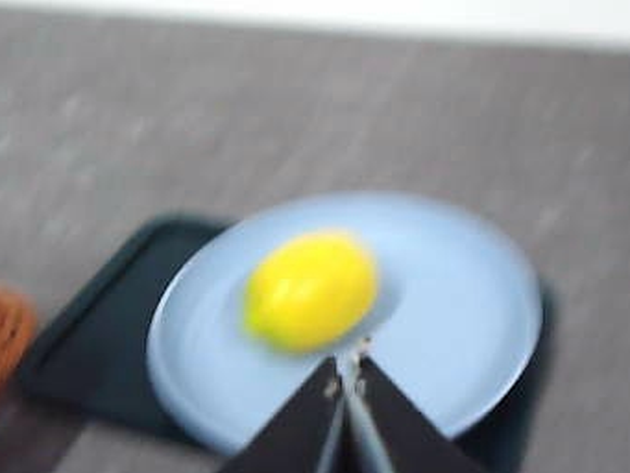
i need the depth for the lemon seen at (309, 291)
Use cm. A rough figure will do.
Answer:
41 centimetres
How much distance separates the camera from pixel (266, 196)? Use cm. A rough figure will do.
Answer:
58 centimetres
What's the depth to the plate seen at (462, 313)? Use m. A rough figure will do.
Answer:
0.45 metres
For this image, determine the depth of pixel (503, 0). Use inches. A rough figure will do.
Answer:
29 inches
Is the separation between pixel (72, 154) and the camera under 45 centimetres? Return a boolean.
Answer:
false
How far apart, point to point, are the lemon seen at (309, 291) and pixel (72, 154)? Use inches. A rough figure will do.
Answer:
12 inches
